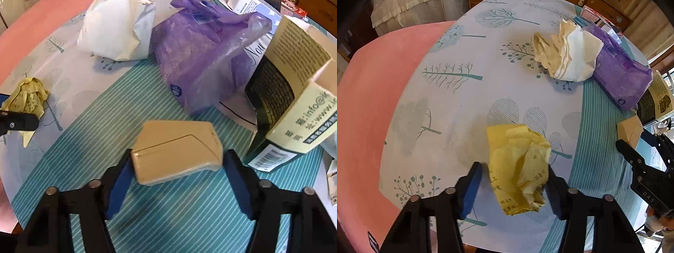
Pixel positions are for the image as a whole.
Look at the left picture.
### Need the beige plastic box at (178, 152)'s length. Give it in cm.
About 6.0 centimeters

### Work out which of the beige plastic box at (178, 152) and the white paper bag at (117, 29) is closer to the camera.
The beige plastic box

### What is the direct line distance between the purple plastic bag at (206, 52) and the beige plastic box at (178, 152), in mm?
About 74 millimeters

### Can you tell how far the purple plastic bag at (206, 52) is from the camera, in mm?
About 116 millimeters

